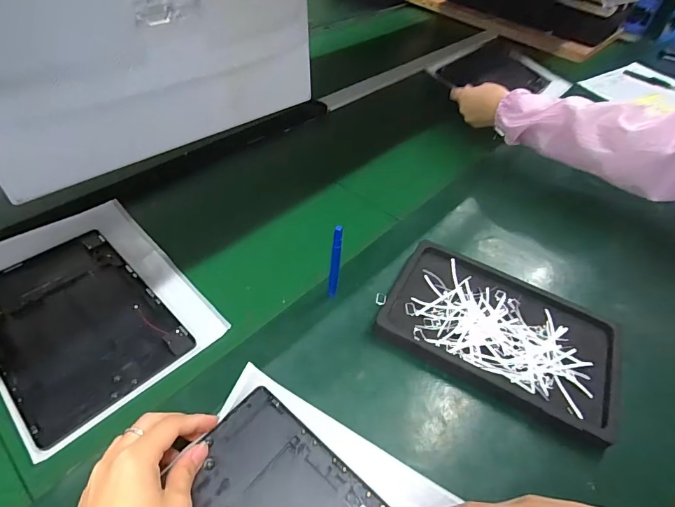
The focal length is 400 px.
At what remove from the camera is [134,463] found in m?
0.273

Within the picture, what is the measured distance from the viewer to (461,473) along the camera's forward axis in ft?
1.216

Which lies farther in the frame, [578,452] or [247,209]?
[247,209]

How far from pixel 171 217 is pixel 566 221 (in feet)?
2.304

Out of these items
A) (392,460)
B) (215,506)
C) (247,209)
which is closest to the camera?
(215,506)

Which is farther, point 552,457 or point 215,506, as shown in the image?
point 552,457

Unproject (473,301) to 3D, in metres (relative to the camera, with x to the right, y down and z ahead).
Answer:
(0.156, 0.055, 0.469)

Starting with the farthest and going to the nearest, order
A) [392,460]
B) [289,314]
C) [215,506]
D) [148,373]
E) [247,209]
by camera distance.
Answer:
[247,209], [289,314], [148,373], [392,460], [215,506]

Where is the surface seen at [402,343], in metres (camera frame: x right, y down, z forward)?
(0.069, 0.096, 0.432)

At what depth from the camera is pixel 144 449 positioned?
0.930 ft

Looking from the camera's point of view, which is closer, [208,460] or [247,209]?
[208,460]

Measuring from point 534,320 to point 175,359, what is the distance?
39.4cm

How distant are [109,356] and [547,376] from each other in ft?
1.469

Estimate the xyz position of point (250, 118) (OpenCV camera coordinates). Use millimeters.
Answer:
(-124, -192, 573)

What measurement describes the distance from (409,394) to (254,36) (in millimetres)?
466

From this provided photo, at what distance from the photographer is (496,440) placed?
0.385 metres

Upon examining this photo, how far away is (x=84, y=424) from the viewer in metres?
0.359

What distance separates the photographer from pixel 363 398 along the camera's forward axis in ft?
1.330

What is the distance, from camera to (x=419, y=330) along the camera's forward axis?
1.459 ft

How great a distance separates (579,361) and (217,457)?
369mm

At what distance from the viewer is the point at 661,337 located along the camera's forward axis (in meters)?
0.466

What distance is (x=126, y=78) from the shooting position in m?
0.429

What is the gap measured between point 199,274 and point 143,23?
10.82 inches
